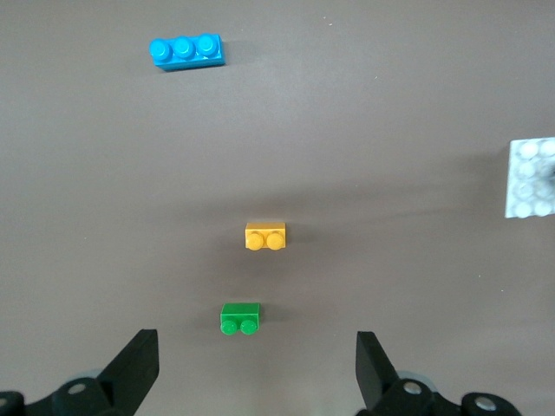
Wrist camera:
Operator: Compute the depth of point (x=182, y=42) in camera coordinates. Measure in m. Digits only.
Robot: 0.440
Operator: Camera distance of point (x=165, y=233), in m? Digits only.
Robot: 0.551
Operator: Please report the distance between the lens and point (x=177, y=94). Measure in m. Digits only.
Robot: 0.501
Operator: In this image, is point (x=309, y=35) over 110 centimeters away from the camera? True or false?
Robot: False
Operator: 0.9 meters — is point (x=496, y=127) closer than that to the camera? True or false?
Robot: True
